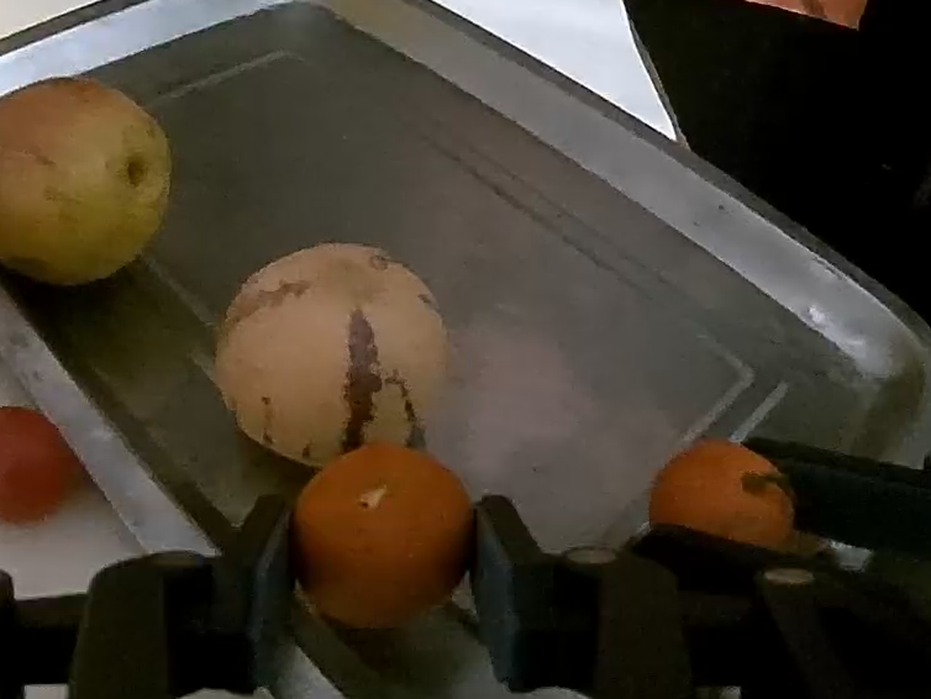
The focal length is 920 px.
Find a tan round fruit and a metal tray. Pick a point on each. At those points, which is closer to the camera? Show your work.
Tan round fruit: at (335, 341), depth: about 17.4 cm
Metal tray: at (630, 308), depth: about 24.7 cm
Compare the depths: 17.4 < 24.7
Answer: tan round fruit
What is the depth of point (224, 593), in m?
0.111
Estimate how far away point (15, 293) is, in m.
0.223
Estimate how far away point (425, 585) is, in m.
0.146
